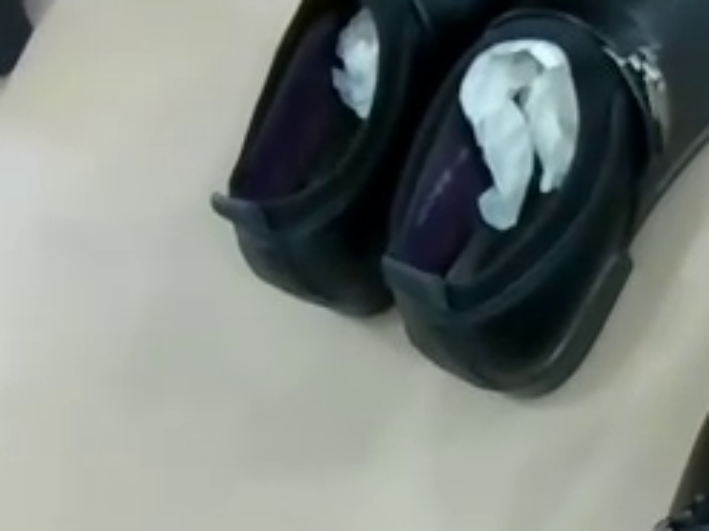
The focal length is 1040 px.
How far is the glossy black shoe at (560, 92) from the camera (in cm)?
39.3
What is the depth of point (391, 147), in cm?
40.6
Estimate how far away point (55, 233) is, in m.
0.58
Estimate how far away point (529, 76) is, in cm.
37.3
